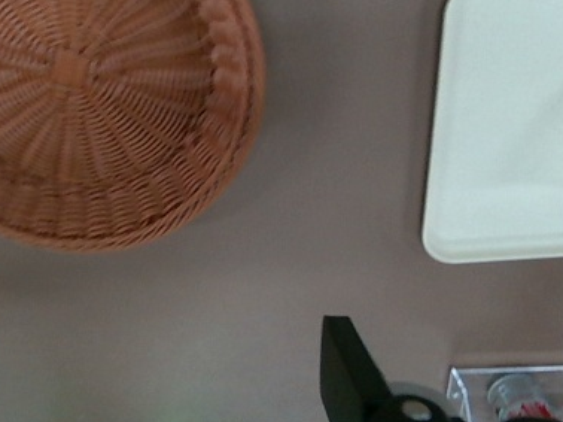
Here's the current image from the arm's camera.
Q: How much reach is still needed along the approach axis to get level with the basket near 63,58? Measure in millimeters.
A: ~303 millimeters.
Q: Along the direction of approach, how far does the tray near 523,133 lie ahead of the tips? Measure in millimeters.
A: ~327 millimeters.
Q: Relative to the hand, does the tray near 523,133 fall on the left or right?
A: Right.
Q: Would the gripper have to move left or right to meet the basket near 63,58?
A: Left.
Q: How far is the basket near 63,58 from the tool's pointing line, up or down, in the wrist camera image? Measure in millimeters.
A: Up: 66 millimeters.
